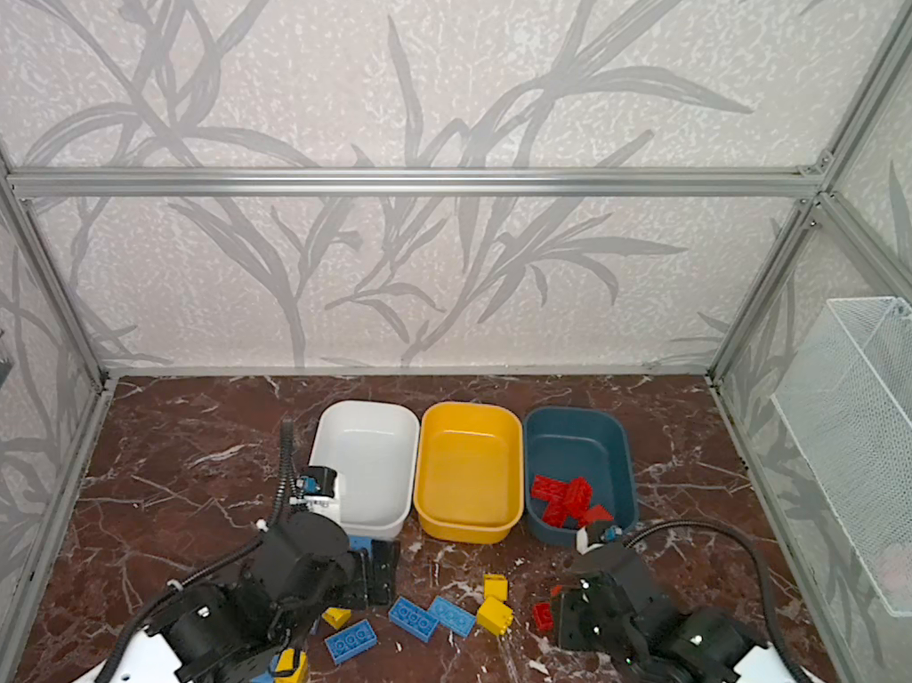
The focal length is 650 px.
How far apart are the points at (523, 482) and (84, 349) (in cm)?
81.3
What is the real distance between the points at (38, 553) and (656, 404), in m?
1.08
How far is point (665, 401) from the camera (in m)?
1.19
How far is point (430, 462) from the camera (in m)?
1.09
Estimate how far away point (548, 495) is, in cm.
101.9
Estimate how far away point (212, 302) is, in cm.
115.3
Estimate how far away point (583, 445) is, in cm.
111.6
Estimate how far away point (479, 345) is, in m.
1.23
